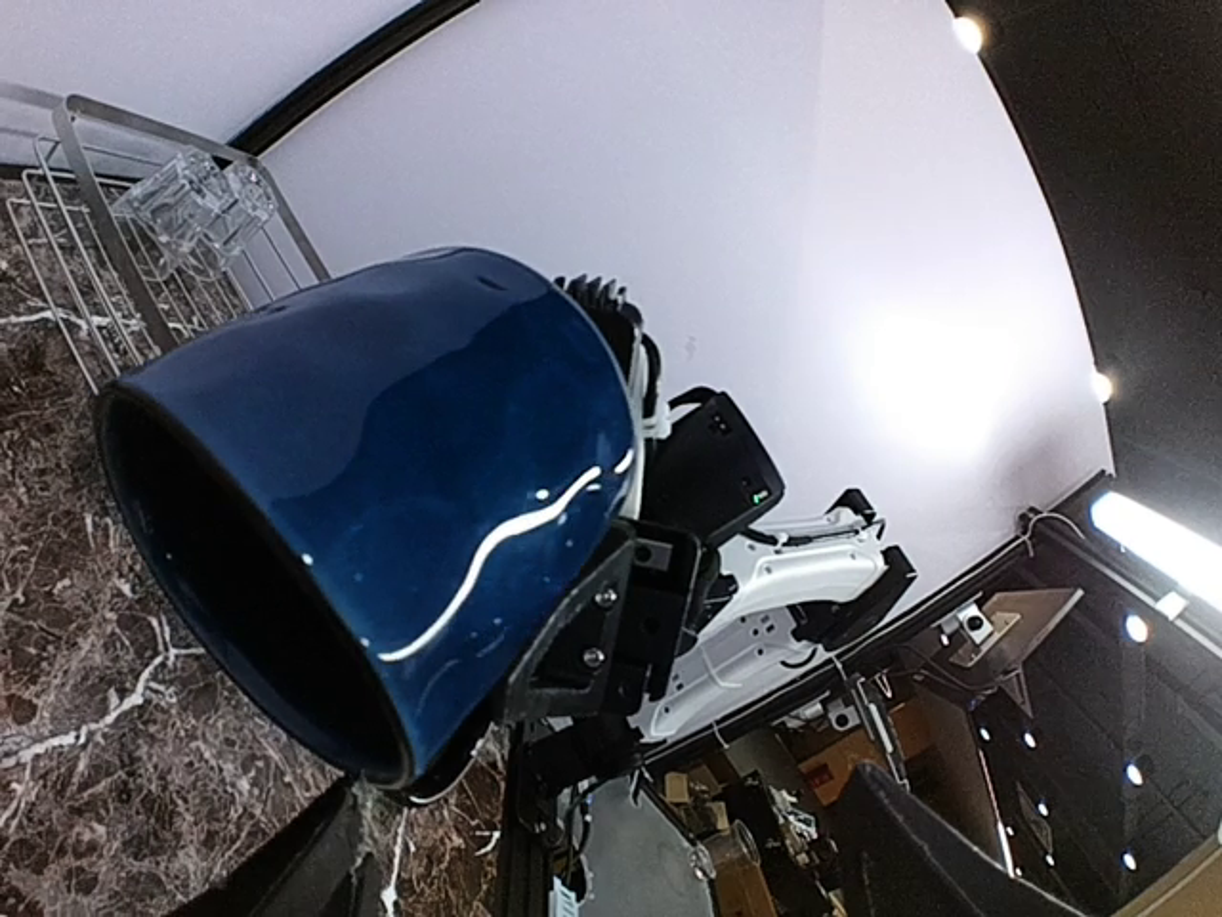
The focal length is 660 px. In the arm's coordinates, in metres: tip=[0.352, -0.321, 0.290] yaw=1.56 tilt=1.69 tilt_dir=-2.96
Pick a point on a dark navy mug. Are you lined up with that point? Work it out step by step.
Dark navy mug: at (367, 478)
Spot straight below the gripper: below the image
Error right in the image ≈ -0.062 m
Error up in the image ≈ 0.003 m
Image right, in the arm's axes = (cos(yaw), sin(yaw)) = (cos(1.56), sin(1.56)) = (0.011, 1.000)
Image up, in the arm's axes = (-sin(yaw), cos(yaw)) = (-1.000, 0.011)
Move = error right × image right + error up × image up = -0.062 × (0.011, 1.000) + 0.003 × (-1.000, 0.011) = (-0.004, -0.062) m
Target = tip + move = (0.352, -0.321) + (-0.004, -0.062) = (0.348, -0.383) m
Distance to move = √((-0.004)² + (-0.062)²) = 0.062 m
Lined up (within 0.02 m)? 0.062 ≥ 0.02, so no
